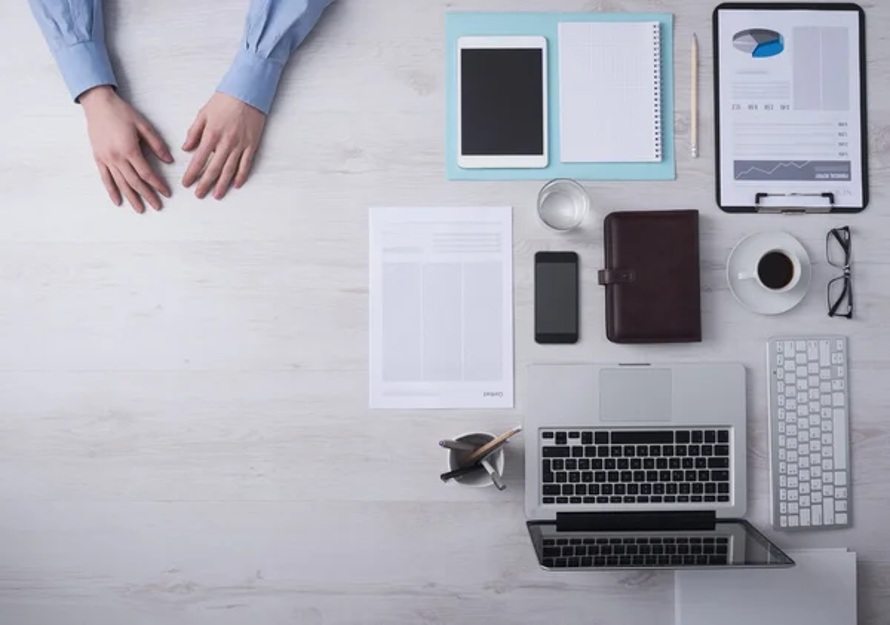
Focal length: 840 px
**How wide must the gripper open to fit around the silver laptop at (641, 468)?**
Around 30 centimeters

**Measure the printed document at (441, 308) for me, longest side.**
Around 29 centimeters

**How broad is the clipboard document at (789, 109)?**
Around 21 centimeters

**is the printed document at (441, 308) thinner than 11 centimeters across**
No

